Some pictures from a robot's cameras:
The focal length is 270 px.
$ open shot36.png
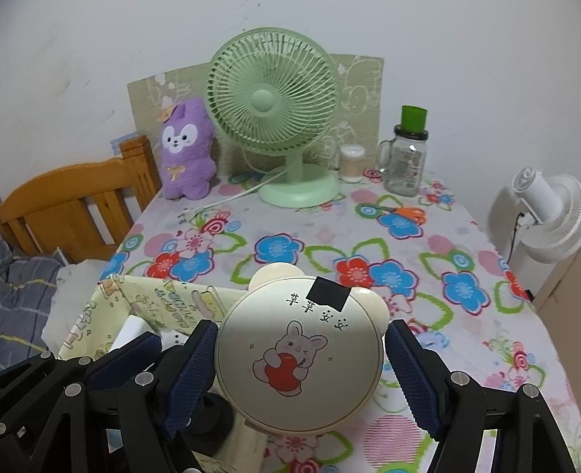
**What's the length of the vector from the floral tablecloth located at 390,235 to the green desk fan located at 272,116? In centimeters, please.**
27 centimeters

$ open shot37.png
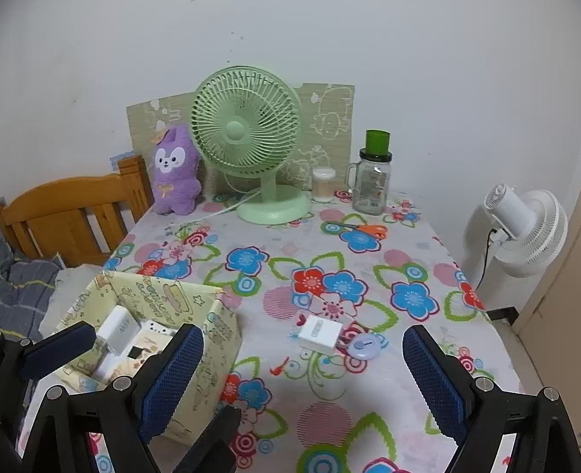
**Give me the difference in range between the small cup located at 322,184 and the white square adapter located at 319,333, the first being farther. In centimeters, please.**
32 centimeters

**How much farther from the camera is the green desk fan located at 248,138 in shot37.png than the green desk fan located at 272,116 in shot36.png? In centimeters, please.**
6 centimeters

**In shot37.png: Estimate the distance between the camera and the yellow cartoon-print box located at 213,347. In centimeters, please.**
24 centimeters

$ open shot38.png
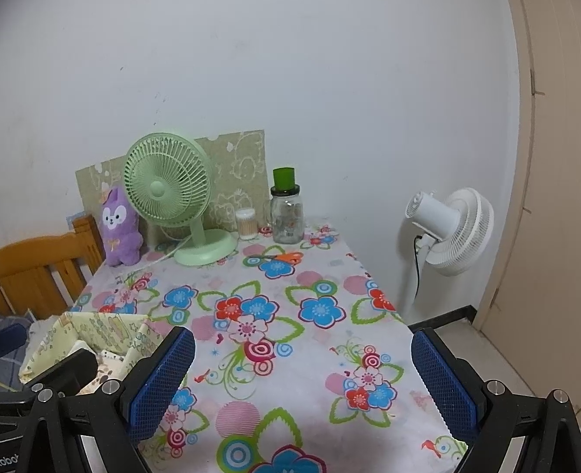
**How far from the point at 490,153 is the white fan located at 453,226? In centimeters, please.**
47 centimeters

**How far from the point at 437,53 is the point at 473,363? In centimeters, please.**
135 centimeters

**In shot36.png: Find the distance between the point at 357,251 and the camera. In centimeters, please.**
40 centimeters

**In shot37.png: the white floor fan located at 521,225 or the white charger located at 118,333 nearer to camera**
The white charger

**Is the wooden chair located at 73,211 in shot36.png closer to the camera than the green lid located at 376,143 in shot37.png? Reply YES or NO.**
NO

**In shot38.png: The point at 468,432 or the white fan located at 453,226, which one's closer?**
The point at 468,432

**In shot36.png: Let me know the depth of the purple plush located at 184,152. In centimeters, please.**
51 centimeters

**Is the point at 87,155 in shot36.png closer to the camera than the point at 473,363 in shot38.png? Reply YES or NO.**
YES

